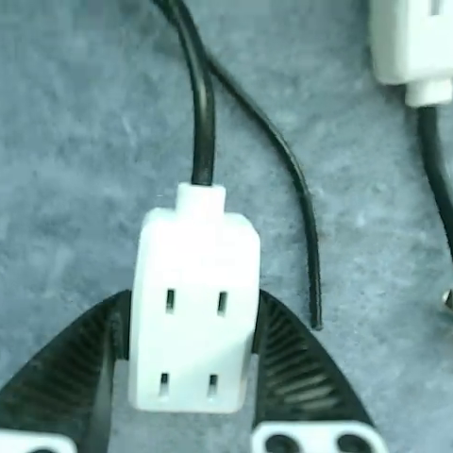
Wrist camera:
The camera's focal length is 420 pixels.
To pick up the white outlet socket at pixel 192,312, how wide is it across? Report lengths in millimetres. No need to be exact. Just the number.
32
Estimate the physical length of the white outlet socket at pixel 192,312 from the picture. Report lengths in millimetres. No need to be exact. Just the number.
58
Looking at this photo, what's the depth of the white outlet socket at pixel 192,312? Report lengths in millimetres. No need to be exact. Just the number.
106
